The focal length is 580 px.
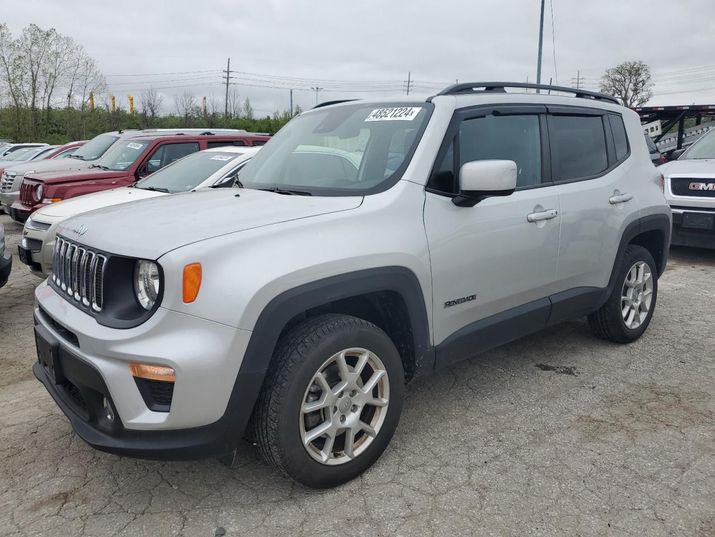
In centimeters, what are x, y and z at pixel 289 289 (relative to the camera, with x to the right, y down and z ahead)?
(-28, 8, 237)

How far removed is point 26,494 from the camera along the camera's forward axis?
2.68 m

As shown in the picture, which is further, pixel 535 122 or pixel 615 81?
pixel 615 81

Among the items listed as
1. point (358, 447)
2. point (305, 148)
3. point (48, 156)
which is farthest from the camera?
point (48, 156)

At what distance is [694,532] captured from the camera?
7.93 feet

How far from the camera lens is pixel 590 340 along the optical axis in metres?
4.69

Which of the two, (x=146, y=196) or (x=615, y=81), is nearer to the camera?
(x=146, y=196)

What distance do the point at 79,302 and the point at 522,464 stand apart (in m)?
2.24

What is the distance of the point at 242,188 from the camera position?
3504 mm

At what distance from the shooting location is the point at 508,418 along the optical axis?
3.42m

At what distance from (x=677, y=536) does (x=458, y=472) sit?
3.10ft

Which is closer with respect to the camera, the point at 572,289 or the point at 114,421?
the point at 114,421

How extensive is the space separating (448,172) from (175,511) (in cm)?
212

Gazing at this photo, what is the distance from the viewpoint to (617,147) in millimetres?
4305

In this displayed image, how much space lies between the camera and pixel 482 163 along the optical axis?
286 cm

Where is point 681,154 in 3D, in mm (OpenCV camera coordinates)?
(4938, -1743, 8922)

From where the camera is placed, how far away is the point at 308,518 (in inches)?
98.8

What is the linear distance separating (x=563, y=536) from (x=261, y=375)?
1394 mm

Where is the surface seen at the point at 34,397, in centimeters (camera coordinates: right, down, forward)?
(-204, 82, 371)

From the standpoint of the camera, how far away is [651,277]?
15.2 feet

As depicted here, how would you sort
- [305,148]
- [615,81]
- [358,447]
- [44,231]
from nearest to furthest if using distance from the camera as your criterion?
[358,447] → [305,148] → [44,231] → [615,81]

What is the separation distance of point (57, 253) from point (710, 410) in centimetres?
378

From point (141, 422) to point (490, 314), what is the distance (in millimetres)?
1936
